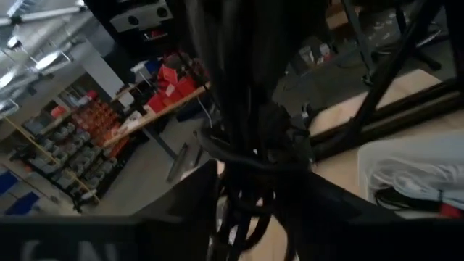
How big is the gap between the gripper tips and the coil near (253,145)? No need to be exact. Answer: 1 inch
